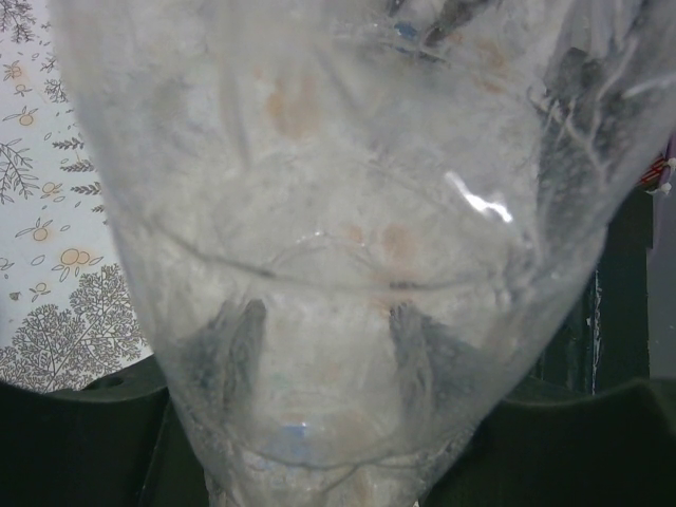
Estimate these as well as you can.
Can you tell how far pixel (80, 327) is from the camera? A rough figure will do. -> Around 25 cm
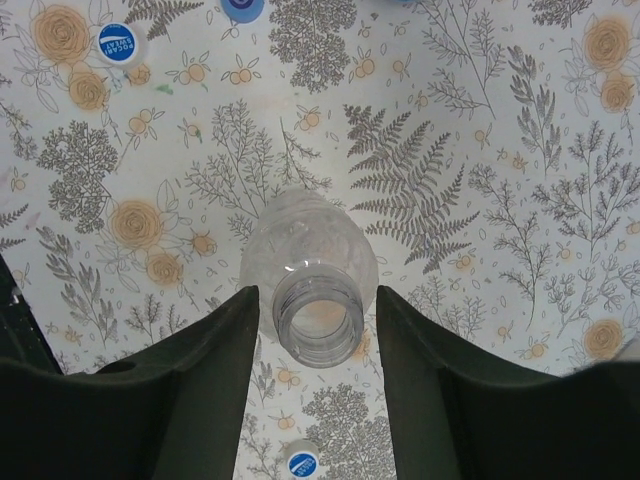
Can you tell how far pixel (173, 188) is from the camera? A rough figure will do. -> Around 31 cm
